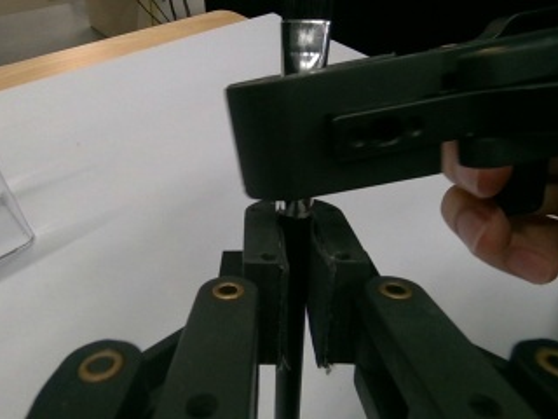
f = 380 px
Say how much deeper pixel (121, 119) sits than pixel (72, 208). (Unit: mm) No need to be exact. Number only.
77

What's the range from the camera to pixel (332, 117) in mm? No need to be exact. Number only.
63

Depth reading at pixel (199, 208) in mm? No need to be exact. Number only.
270

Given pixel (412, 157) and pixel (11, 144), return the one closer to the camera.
pixel (412, 157)

